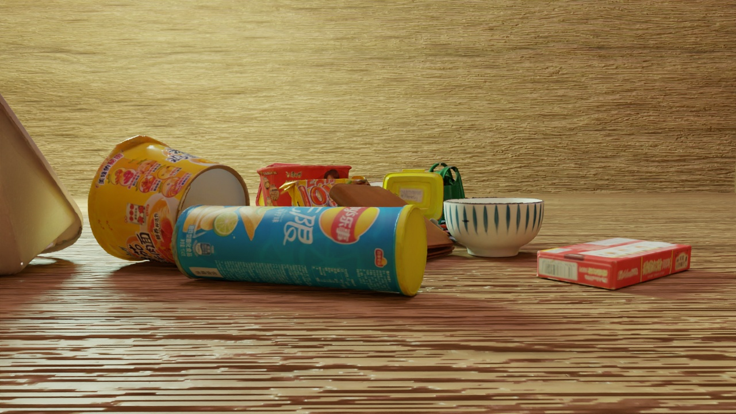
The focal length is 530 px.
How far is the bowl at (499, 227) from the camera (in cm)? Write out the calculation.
Edges: (445, 223), (542, 223)
True size across the line of sight ≈ 11.6 cm
Apparent size = 542 - 445 = 97 px
Distance = focal length * true size / apparent size = 530 * 11.6 / 97 = 63.4 cm
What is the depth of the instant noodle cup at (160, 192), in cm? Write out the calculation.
Edges: (88, 199), (248, 199)
True size across the line of sight ≈ 17.1 cm
Apparent size = 248 - 88 = 160 px
Distance = focal length * true size / apparent size = 530 * 17.1 / 160 = 56.6 cm
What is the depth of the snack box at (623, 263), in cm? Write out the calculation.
Edges: (537, 263), (690, 263)
True size across the line of sight ≈ 14.5 cm
Apparent size = 690 - 537 = 153 px
Distance = focal length * true size / apparent size = 530 * 14.5 / 153 = 50.2 cm
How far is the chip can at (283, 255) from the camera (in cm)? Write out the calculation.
Edges: (172, 248), (426, 252)
True size across the line of sight ≈ 21.7 cm
Apparent size = sqrt((426 - 172)^2 + (252 - 248)^2) = 254 px
Distance = focal length * true size / apparent size = 530 * 21.7 / 254 = 45.3 cm
